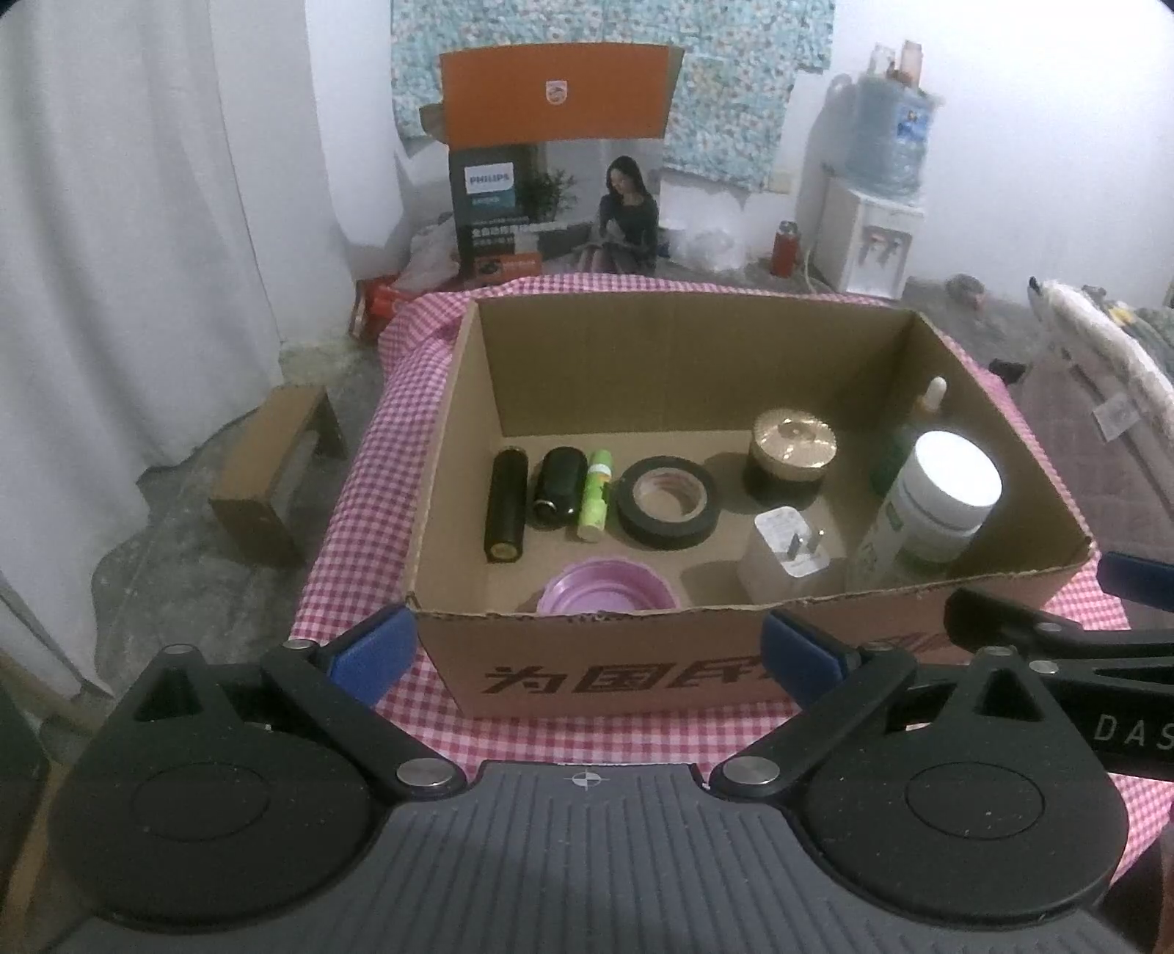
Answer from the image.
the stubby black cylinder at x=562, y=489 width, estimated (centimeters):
3.0
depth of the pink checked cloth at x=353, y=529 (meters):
0.337
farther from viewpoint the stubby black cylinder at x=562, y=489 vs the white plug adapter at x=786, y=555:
stubby black cylinder
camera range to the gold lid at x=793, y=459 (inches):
12.8
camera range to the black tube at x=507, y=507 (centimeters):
32.9
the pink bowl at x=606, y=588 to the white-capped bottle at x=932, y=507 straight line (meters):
0.174
